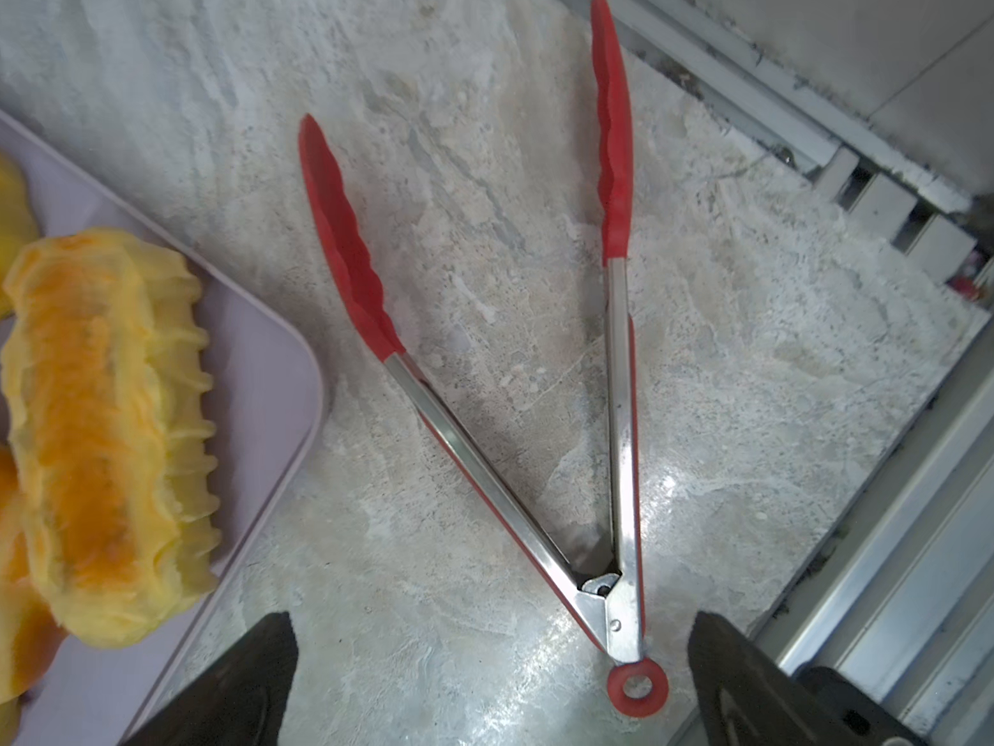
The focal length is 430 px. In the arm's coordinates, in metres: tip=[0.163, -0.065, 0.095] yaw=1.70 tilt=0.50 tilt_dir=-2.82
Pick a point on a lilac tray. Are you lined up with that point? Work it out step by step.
Lilac tray: at (91, 702)
Where the gripper would land: (503, 535)
Offset right in the picture ≈ -0.188 m
Offset up in the picture ≈ -0.077 m
Picture right, in the arm's axes = (cos(yaw), sin(yaw)) = (cos(1.70), sin(1.70)) = (-0.129, 0.992)
Picture up, in the arm's axes = (-sin(yaw), cos(yaw)) = (-0.992, -0.129)
Move = offset right × picture right + offset up × picture up = -0.188 × (-0.129, 0.992) + (-0.077) × (-0.992, -0.129) = (0.101, -0.177) m
Target = tip + move = (0.163, -0.065) + (0.101, -0.177) = (0.264, -0.242) m
Distance to move = √(0.101² + (-0.177)²) = 0.204 m
Lined up (within 0.02 m)? 0.204 ≥ 0.02, so no
